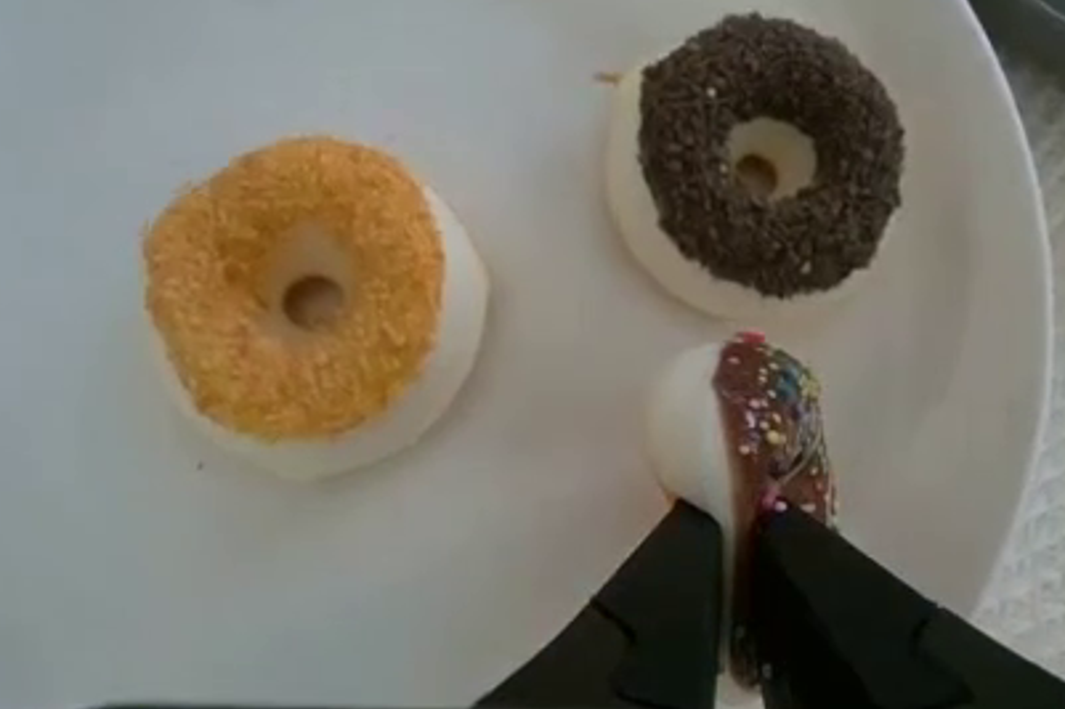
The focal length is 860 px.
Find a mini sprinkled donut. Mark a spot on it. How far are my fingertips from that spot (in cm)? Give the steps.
Where the fingertips would meet: at (703, 535), depth ~ 11.0 cm
Mini sprinkled donut: at (312, 264), depth ~ 11.5 cm
Forward = object depth - fingertip depth = 11.5 - 11.0 = 0.5 cm
Right of the fingertips ~ -5.2 cm
Down from the fingertips ~ -3.5 cm
Distance = sqrt(forward**2 + right**2 + down**2) = sqrt(0.5**2 + (-5.2)**2 + (-3.5)**2) = 6.3 cm
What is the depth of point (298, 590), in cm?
13.1
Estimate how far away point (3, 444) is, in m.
0.127
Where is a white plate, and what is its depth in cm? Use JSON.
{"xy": [35, 51], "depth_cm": 13.2}
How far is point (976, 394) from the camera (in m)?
0.134
